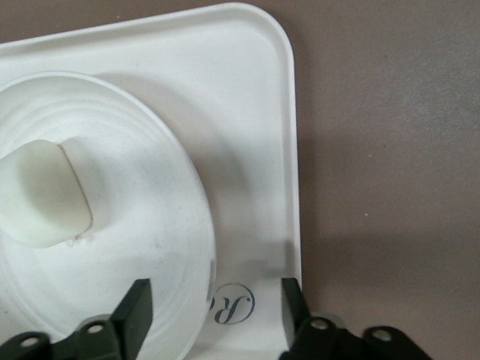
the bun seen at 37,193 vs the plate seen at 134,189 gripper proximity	the plate
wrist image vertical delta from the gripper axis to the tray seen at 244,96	9.9 cm up
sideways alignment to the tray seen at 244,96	1.5 cm right
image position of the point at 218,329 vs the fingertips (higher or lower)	lower
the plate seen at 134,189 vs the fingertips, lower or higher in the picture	higher
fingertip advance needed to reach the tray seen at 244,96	2.7 cm
